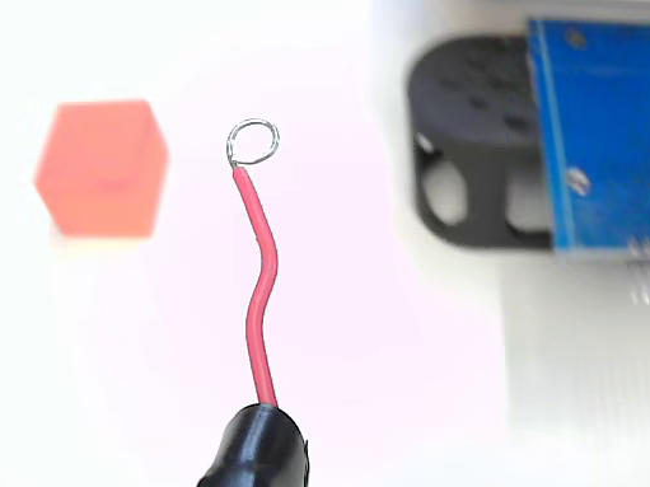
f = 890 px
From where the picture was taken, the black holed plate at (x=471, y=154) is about 31.6 centimetres away.
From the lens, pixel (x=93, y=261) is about 37.2 centimetres away.
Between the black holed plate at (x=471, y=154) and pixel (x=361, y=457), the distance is 11.7 centimetres.
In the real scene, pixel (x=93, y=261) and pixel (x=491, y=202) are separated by 17.1 centimetres, point to point.
